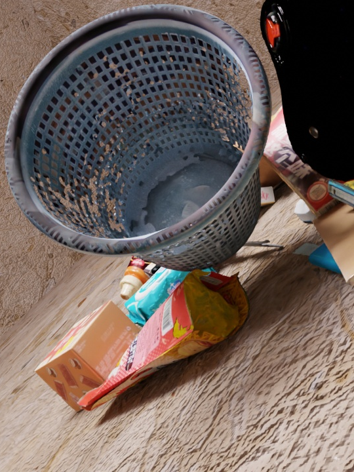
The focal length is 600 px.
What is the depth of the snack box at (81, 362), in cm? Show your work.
Edge pixels: (122, 310), (52, 389)
Actual size: about 13.2 cm
Size in pixels = sqrt((122 - 52)^2 + (389 - 310)^2) = 106 px
Distance from the camera = focal length * actual size / size in pixels = 600 * 13.2 / 106 = 74.7 cm
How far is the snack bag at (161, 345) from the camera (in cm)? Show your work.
Edge pixels: (216, 273), (88, 410)
Actual size: about 19.9 cm
Size in pixels = sqrt((216 - 88)^2 + (410 - 273)^2) = 187 px
Distance from the camera = focal length * actual size / size in pixels = 600 * 19.9 / 187 = 63.9 cm
